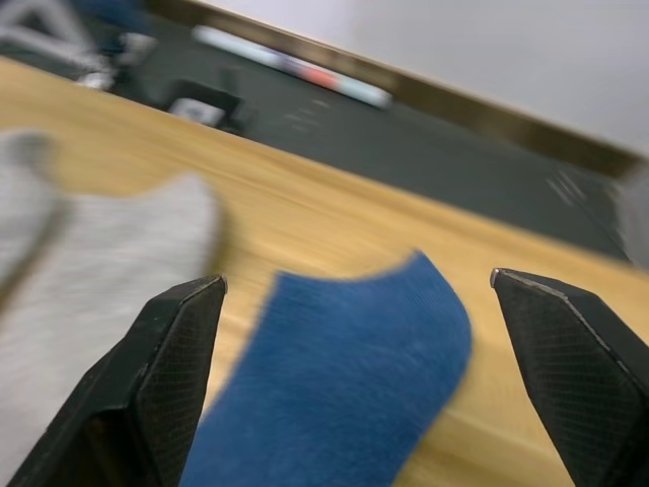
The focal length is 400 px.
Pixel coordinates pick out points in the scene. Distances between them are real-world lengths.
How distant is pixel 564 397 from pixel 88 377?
8.5 cm

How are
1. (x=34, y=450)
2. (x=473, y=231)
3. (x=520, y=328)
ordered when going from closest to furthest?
(x=34, y=450) < (x=520, y=328) < (x=473, y=231)

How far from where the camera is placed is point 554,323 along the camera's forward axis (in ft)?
0.254

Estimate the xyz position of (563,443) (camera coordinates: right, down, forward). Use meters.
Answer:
(0.045, 0.039, 0.075)

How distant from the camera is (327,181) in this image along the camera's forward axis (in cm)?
26.6

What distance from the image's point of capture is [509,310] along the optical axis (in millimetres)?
98

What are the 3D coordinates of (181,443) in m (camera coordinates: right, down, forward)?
(-0.027, 0.038, 0.073)

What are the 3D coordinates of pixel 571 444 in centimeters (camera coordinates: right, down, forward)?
(4.5, 3.8, 7.2)

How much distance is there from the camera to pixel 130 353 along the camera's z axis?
0.065 metres

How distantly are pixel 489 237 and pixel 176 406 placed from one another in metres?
0.217

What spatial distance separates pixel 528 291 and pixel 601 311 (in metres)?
0.018

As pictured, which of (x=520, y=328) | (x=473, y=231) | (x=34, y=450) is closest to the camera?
(x=34, y=450)

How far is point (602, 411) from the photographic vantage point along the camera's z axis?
0.064 meters

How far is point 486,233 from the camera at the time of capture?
0.244 m

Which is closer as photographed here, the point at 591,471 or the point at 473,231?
the point at 591,471

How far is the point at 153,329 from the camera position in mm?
70

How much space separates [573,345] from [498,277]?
3.5 centimetres

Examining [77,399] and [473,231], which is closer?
[77,399]

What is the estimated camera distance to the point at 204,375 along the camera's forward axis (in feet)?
0.293

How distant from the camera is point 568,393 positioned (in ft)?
0.239

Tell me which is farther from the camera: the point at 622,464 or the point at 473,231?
the point at 473,231

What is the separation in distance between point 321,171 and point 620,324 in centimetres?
21.8
